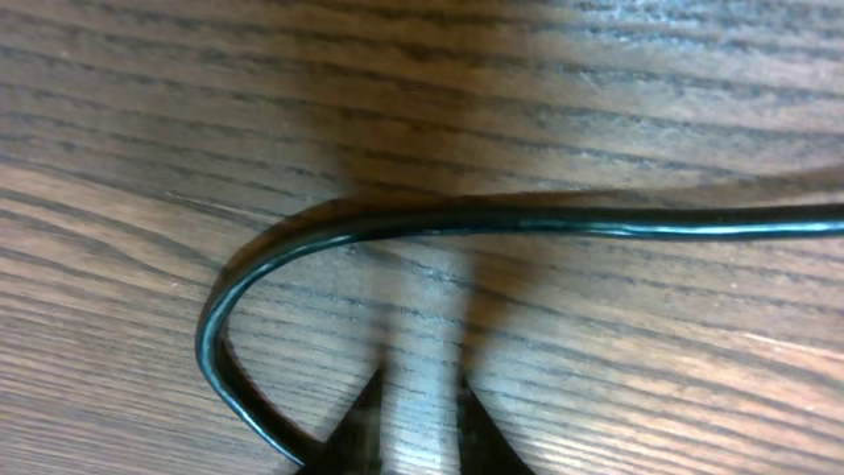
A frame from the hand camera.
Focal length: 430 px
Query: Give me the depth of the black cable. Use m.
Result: 0.096
